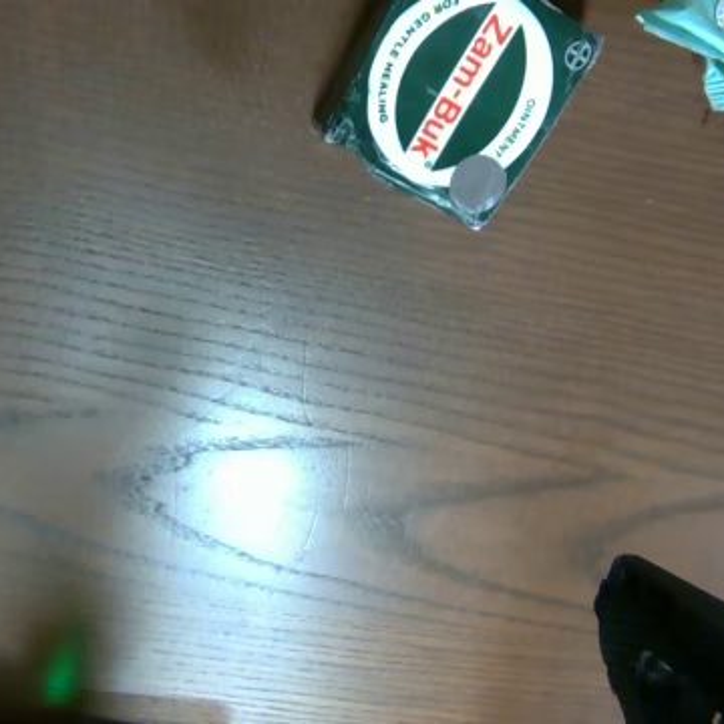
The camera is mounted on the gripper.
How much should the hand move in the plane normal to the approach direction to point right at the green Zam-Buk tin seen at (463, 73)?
54 millimetres to the right / 65 millimetres up.

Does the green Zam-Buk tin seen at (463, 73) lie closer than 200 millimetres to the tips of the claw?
Yes.

